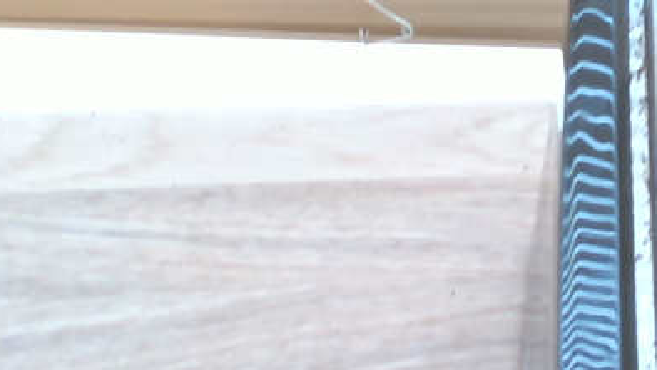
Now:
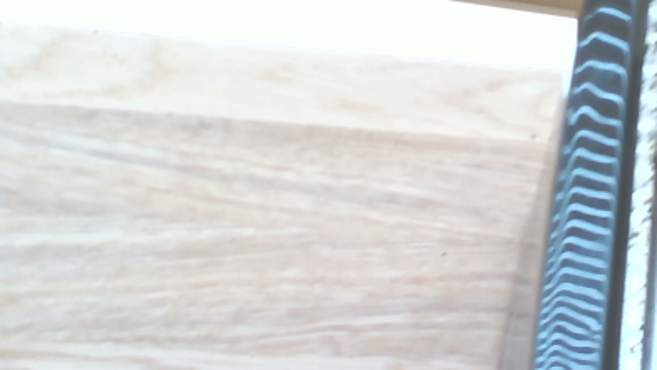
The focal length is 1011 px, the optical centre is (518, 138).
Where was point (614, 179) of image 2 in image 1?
[614, 202]
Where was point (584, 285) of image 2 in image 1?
[597, 306]
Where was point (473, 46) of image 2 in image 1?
[459, 86]
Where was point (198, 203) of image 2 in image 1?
[210, 270]
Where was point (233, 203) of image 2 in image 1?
[244, 267]
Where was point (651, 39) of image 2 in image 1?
[633, 67]
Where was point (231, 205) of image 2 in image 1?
[242, 268]
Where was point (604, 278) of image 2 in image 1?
[615, 299]
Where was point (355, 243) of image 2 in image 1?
[366, 292]
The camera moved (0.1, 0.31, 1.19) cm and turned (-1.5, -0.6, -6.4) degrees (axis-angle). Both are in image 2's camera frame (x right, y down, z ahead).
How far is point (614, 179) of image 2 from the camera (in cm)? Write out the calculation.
Same point in image 1: (614, 202)
Lens distortion: small
Without the rotation = (614, 202) rotated by (1.5, 0.6, 6.4) degrees = (618, 186)
Parallax in y = 186 − 179 = 7 px, too small to triangulate
Depth ≈ 20.5 cm
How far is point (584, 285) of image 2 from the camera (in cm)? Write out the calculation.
Same point in image 1: (597, 306)
Lens distortion: small
Without the rotation = (597, 306) rotated by (1.5, 0.6, 6.4) degrees = (590, 287)
Parallax in x = 590 − 584 = 6 px, too small to triangulate
Depth ≈ 18.7 cm
